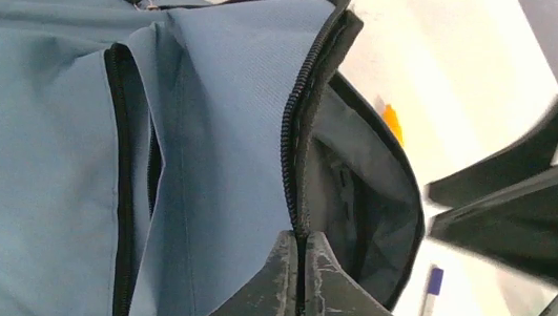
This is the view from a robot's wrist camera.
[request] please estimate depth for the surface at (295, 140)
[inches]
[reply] roughly 5.3 inches
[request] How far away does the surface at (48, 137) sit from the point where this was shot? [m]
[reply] roughly 0.327 meters
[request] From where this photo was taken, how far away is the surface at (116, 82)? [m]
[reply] roughly 0.333 meters
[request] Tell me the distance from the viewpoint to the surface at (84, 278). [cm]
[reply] roughly 31.6 centimeters
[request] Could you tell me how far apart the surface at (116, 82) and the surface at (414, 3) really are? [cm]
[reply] roughly 38.8 centimeters
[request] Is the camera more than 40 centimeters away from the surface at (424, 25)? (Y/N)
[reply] Y
